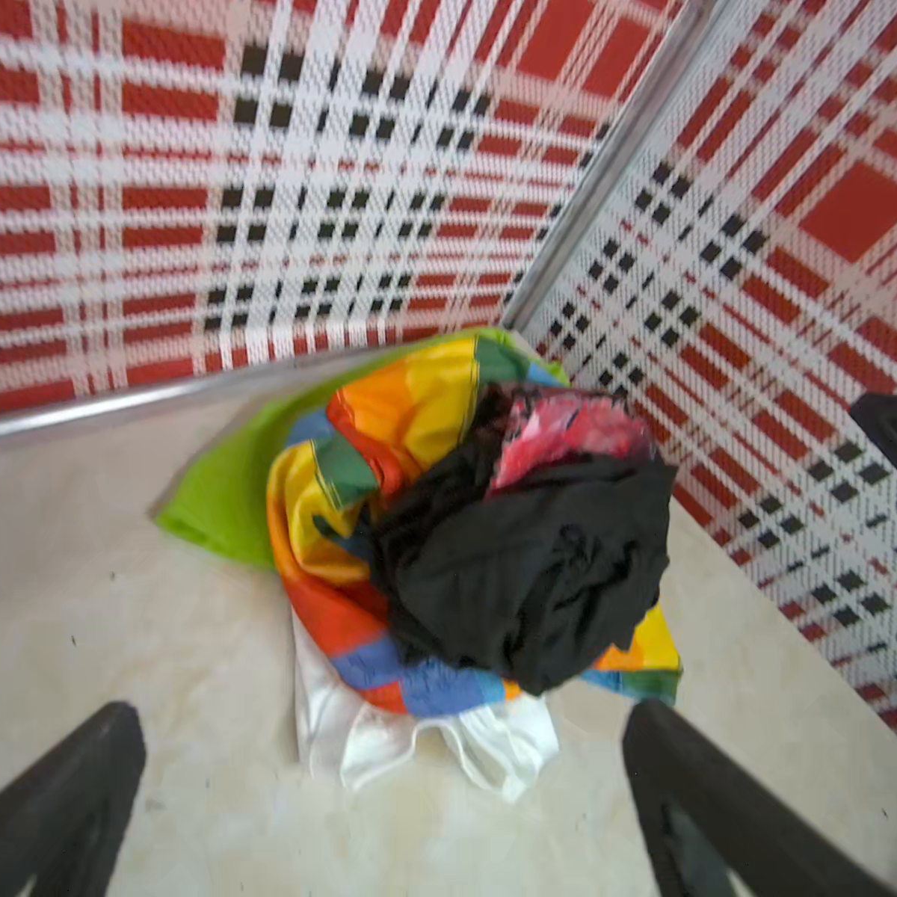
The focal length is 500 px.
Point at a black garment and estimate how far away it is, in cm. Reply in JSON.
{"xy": [519, 581], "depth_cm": 27.5}
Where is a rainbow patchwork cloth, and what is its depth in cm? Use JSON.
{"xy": [395, 418], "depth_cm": 41.2}
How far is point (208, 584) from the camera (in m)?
0.396
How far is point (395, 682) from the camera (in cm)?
32.9
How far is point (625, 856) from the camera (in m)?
0.376
